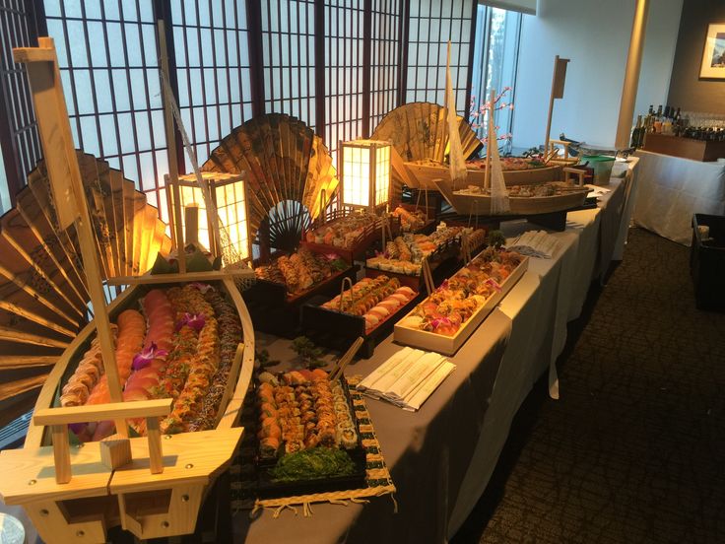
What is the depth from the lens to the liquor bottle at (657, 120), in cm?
690.6
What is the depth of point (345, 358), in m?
1.903
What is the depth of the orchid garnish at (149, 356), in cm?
164.2
